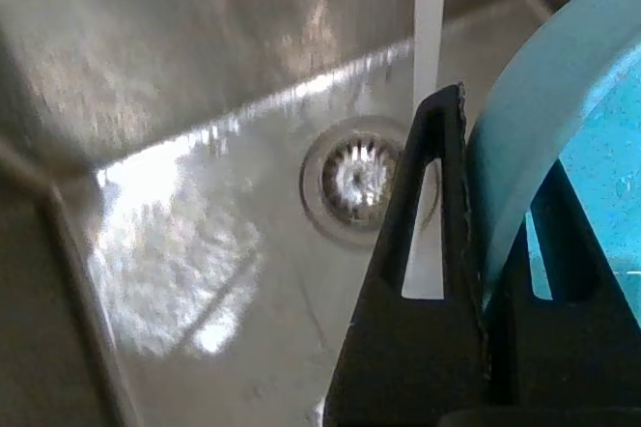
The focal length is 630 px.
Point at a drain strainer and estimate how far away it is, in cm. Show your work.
Position in the image: (357, 148)
Edges: (330, 236), (364, 117)
Size in pixels = sqrt((364 - 330)**2 + (236 - 117)**2) = 124 px
Real size ~ 11.1 cm
Distance from the camera = focal length * real size / size in pixels = 630 * 11.1 / 124 = 56.4 cm
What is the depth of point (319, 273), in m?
0.50
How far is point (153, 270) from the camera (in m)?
0.49
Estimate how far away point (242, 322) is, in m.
0.48
